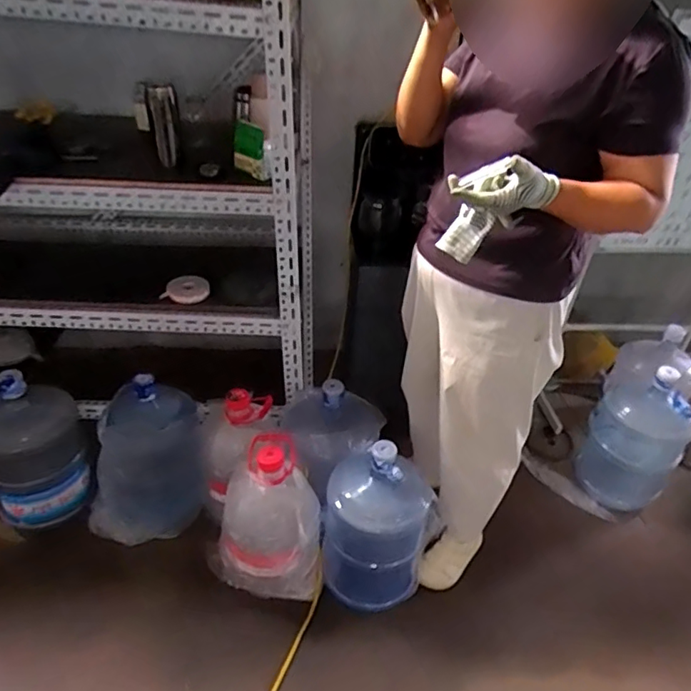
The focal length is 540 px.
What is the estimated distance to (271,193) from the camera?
123.9cm

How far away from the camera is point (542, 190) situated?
812 millimetres

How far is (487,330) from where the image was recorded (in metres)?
1.075

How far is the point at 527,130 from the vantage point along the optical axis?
0.905 metres

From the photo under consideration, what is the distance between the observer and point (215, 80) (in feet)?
4.818

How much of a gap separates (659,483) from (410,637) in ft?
3.123

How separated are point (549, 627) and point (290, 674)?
662 millimetres

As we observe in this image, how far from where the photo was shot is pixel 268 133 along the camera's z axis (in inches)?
46.26

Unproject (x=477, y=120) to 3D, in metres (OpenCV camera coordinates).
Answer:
(0.232, -0.394, 0.956)

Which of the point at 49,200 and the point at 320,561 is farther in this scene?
the point at 320,561

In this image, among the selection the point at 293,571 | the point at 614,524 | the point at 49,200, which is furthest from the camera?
the point at 614,524

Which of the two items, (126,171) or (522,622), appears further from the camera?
(522,622)

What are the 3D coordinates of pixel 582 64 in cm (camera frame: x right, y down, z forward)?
(47.5, -56.2, 108.9)

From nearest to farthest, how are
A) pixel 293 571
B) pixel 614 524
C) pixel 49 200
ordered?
1. pixel 49 200
2. pixel 293 571
3. pixel 614 524

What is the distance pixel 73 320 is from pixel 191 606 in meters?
0.782

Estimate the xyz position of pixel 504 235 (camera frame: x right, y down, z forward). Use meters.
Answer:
(0.284, -0.196, 0.974)

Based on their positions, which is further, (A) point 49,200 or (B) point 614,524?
(B) point 614,524

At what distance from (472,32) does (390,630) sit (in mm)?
1324

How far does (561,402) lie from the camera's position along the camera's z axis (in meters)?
2.145

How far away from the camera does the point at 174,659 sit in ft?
4.313

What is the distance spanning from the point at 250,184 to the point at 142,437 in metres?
0.699

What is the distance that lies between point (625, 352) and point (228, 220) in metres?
1.411

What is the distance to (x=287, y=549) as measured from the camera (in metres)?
1.305
